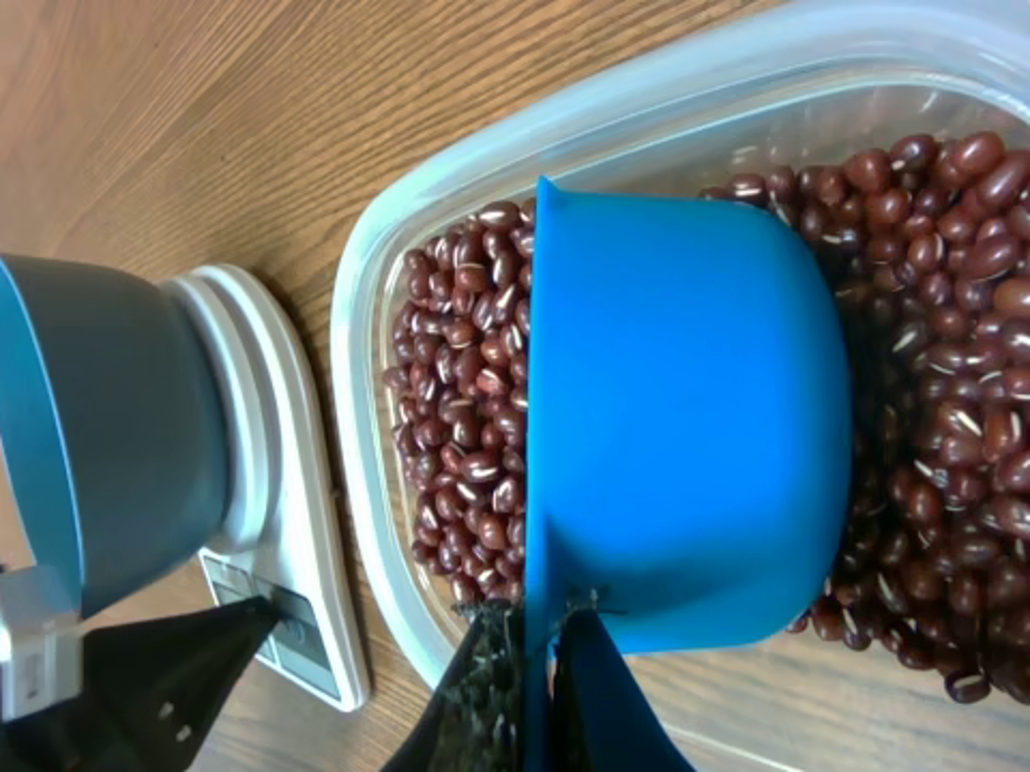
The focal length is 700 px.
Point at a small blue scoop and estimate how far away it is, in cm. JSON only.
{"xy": [689, 374], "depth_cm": 9.1}
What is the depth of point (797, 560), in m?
0.096
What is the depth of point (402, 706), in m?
0.319
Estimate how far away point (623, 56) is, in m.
0.183
